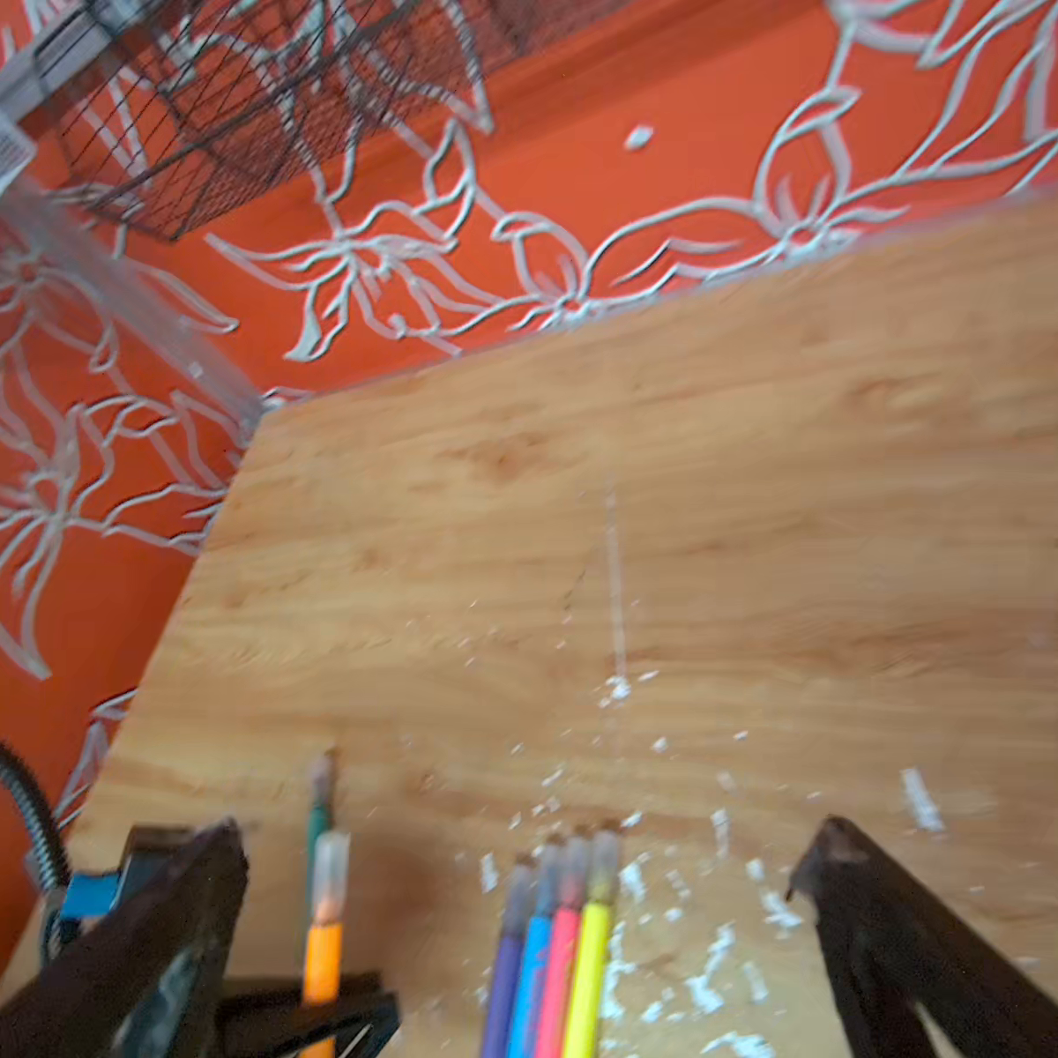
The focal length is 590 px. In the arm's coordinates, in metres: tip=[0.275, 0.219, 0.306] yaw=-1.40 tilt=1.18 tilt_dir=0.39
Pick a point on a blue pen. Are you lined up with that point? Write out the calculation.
Blue pen: at (525, 1011)
Where the gripper would land, going straight down: (791, 948)
Offset right in the picture ≈ -0.144 m
Offset up in the picture ≈ -0.023 m
Picture right, in the arm's axes = (cos(yaw), sin(yaw)) = (cos(-1.40), sin(-1.40)) = (0.170, -0.985)
Picture up, in the arm's axes = (-sin(yaw), cos(yaw)) = (0.985, 0.170)
Move = offset right · picture right + offset up · picture up = -0.144 · (0.170, -0.985) + (-0.023) · (0.985, 0.170) = (-0.047, 0.138) m
New position = tip + move = (0.275, 0.219) + (-0.047, 0.138) = (0.228, 0.357) m
Distance to move = √((-0.047)² + 0.138²) = 0.146 m
Lined up (within 0.02 m)? 0.146 ≥ 0.02, so no
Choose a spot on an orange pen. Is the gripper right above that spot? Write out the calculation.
Orange pen: at (320, 989)
Where the gripper would land, going straight down: (791, 948)
Offset right in the picture ≈ -0.196 m
Offset up in the picture ≈ -0.014 m
Picture right, in the arm's axes = (cos(yaw), sin(yaw)) = (cos(-1.40), sin(-1.40)) = (0.170, -0.985)
Picture up, in the arm's axes = (-sin(yaw), cos(yaw)) = (0.985, 0.170)
Move = offset right · picture right + offset up · picture up = -0.196 · (0.170, -0.985) + (-0.014) · (0.985, 0.170) = (-0.047, 0.191) m
New position = tip + move = (0.275, 0.219) + (-0.047, 0.191) = (0.228, 0.410) m
Distance to move = √((-0.047)² + 0.191²) = 0.197 m
Lined up (within 0.02 m)? 0.197 ≥ 0.02, so no
